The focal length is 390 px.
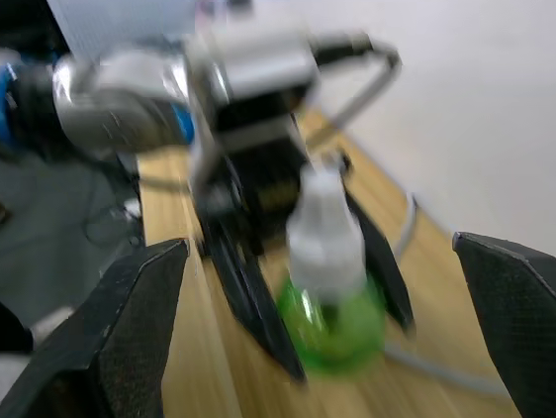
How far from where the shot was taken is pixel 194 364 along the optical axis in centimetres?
32.3

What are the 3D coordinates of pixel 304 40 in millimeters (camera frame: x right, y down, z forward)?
(10, -62, 142)

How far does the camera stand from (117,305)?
0.219 feet

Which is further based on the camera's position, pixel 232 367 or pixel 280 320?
pixel 232 367

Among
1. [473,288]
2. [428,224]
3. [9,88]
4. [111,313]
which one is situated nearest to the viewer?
[111,313]

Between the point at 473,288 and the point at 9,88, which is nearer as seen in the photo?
the point at 473,288

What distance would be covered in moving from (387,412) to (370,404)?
0.013m

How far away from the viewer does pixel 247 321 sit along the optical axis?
0.476 feet

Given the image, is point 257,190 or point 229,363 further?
point 229,363

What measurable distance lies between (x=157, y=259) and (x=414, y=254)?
363 millimetres

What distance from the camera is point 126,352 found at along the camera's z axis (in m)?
0.066

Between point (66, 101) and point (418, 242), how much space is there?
0.348 metres

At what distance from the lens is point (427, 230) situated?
0.424m

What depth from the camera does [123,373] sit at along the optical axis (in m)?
0.064

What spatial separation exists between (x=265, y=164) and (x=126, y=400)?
126mm

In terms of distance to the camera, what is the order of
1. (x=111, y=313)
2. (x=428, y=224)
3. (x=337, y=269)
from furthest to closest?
(x=428, y=224), (x=337, y=269), (x=111, y=313)

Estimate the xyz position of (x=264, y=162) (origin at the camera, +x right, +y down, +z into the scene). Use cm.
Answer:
(-0.6, -2.1, 17.8)

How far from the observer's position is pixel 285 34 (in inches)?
5.50

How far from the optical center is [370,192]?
1.556 feet

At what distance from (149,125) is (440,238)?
1.046 ft

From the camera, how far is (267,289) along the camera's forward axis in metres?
0.155

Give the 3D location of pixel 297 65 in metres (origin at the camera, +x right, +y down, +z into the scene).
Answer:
(0.007, -0.051, 0.138)
